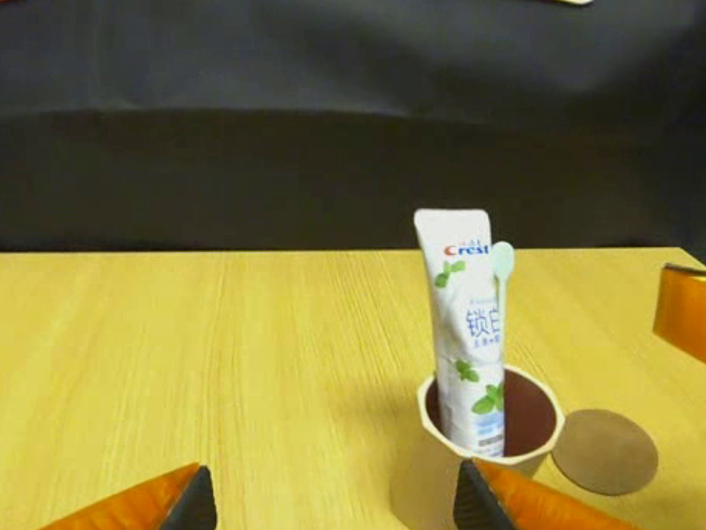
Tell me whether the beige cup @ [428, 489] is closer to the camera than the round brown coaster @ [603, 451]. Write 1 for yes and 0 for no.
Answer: 1
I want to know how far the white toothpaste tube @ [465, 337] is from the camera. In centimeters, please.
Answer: ~21.6 centimeters
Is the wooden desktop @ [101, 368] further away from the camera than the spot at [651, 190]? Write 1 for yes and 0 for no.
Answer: 0
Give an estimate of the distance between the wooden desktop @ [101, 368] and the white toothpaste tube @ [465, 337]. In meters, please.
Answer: ~0.308 meters
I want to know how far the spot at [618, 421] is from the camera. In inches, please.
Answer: ~14.1 inches
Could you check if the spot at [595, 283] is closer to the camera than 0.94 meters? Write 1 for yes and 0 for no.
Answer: 1
